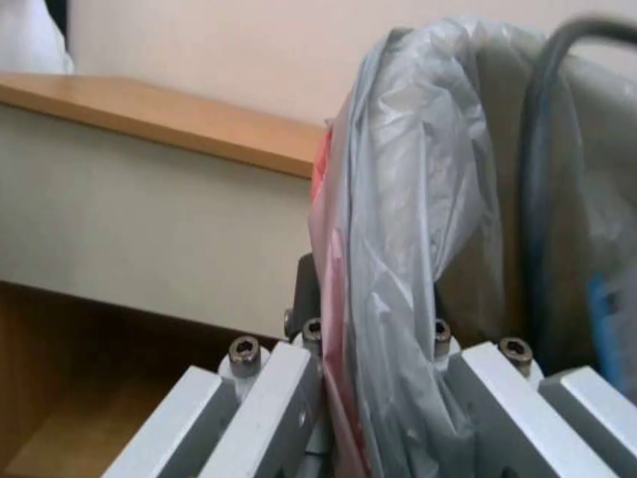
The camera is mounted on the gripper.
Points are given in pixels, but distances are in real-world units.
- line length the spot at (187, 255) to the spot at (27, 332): 0.285 m
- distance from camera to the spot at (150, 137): 0.333 m
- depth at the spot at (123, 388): 0.638 m
